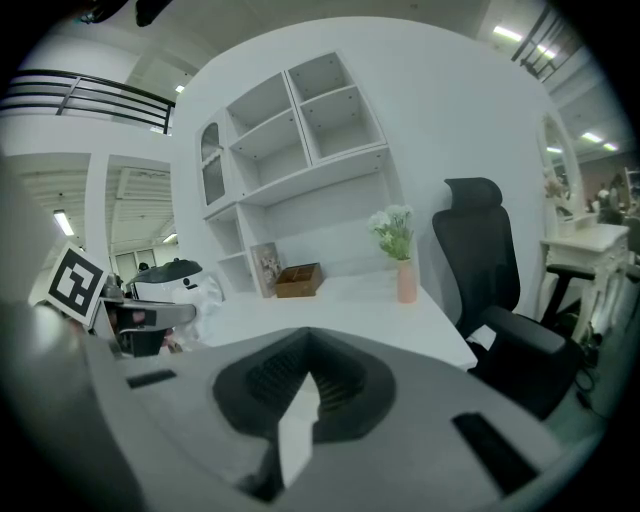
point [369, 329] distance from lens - 33.1 cm
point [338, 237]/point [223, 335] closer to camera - Point [223, 335]
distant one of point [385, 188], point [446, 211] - Point [385, 188]
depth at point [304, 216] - 80.2 cm
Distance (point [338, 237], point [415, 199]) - 42.3 cm
